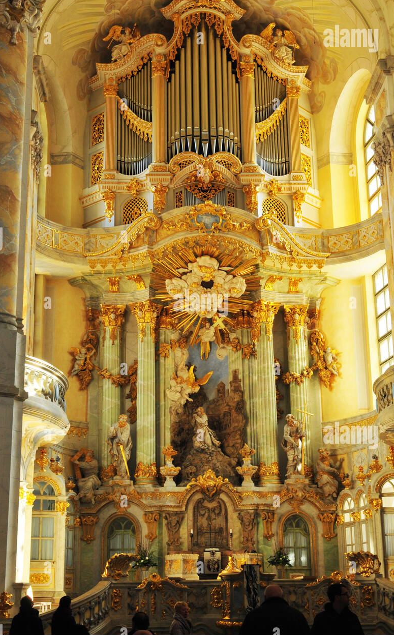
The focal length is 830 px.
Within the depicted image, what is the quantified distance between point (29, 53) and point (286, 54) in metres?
12.8

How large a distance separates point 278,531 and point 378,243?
28.5 feet

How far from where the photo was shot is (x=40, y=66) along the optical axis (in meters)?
22.0

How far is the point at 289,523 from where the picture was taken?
76.5 ft

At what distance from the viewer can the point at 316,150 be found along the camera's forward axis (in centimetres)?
2755

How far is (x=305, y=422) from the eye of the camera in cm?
2453

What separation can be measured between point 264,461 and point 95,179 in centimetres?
1038

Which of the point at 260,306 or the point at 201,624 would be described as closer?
the point at 201,624

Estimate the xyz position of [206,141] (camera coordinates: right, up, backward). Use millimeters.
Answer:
(280, 5362, -25454)

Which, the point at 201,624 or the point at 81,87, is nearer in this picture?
the point at 201,624

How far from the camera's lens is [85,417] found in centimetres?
2462

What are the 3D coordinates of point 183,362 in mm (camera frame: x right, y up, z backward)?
(-412, -1337, -24973)

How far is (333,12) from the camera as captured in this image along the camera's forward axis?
2559cm

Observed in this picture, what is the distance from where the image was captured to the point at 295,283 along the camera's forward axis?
25.3m

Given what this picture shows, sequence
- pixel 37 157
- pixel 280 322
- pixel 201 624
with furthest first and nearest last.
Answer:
pixel 280 322
pixel 37 157
pixel 201 624

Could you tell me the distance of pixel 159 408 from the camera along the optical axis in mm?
24273

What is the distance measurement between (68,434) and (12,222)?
10.3m

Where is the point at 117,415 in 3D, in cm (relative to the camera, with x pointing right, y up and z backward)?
(-233, -288, -2429)

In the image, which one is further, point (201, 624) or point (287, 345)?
point (287, 345)

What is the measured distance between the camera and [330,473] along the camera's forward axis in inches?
930

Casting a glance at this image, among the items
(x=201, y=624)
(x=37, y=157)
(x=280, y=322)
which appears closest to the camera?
(x=201, y=624)

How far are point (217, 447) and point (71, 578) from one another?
540 cm

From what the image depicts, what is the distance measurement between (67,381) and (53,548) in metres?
5.47
